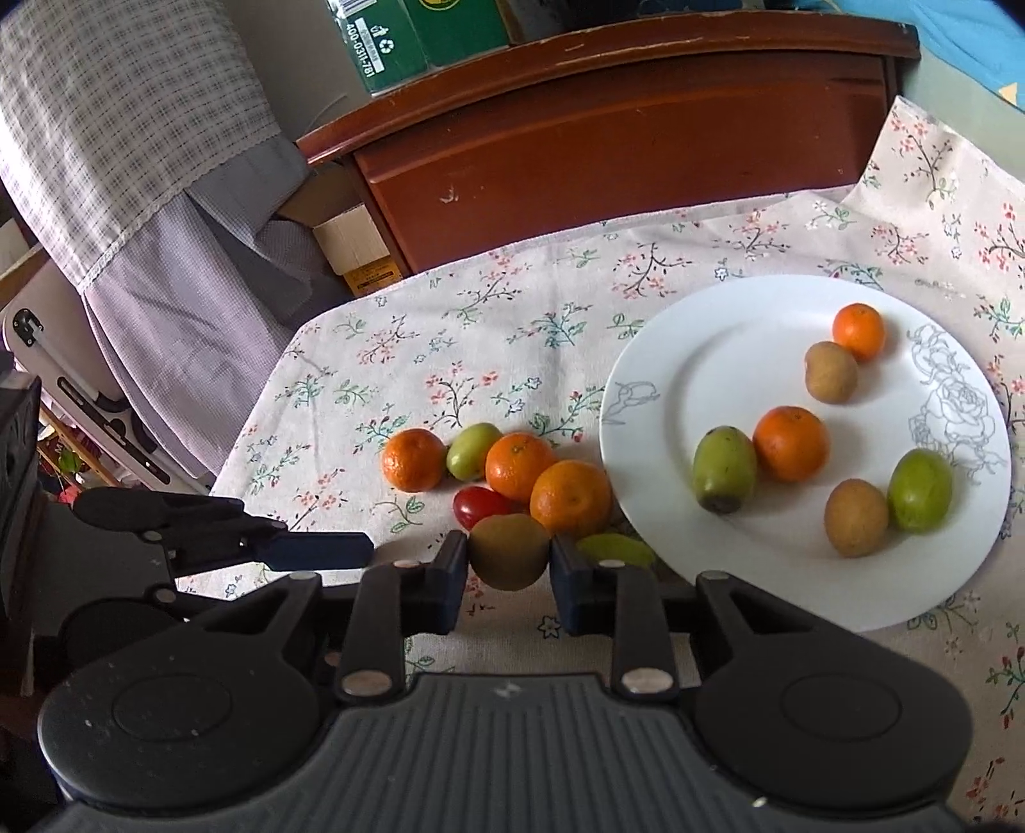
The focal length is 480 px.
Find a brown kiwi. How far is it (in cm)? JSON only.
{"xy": [510, 550], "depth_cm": 13.4}
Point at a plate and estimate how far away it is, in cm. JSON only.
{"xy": [647, 358], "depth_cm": 23.1}
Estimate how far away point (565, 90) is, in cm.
26.2
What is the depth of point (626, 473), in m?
0.190
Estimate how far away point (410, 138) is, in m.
0.300
